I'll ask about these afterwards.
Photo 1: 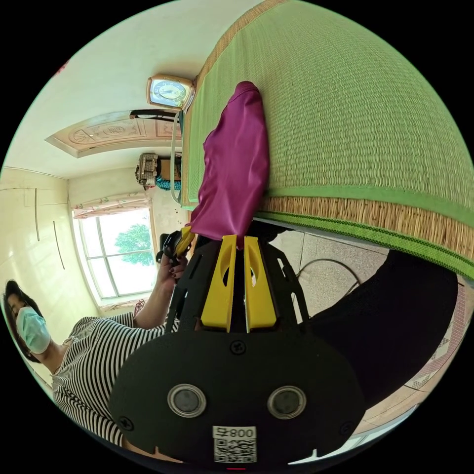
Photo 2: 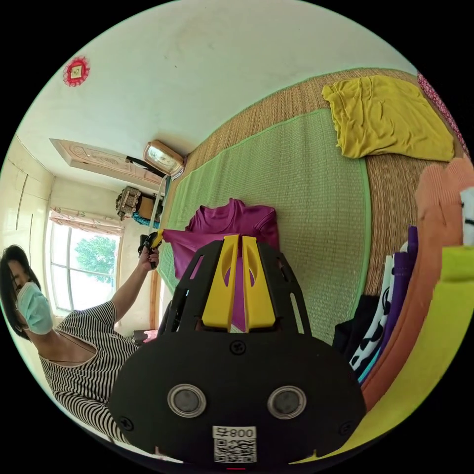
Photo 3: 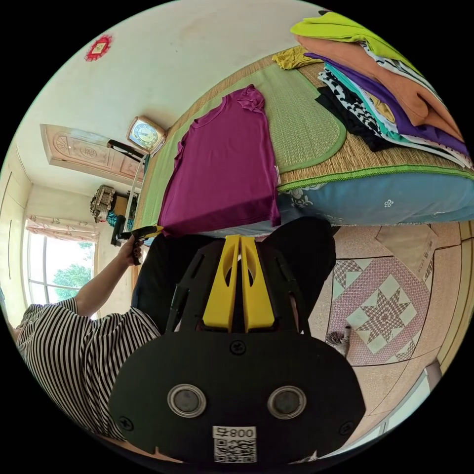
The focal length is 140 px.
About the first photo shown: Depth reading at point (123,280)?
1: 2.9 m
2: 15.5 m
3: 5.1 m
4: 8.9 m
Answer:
1
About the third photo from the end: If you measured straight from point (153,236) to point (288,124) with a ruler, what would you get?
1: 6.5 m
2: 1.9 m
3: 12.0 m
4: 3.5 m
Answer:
4
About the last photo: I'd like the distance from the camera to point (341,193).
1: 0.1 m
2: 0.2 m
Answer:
2
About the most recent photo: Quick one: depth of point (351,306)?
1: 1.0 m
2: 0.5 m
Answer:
2
